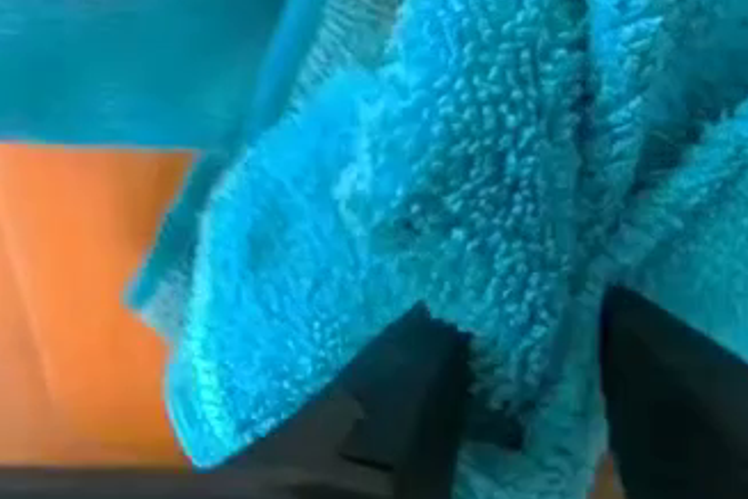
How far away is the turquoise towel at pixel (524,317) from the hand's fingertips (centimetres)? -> 1.7
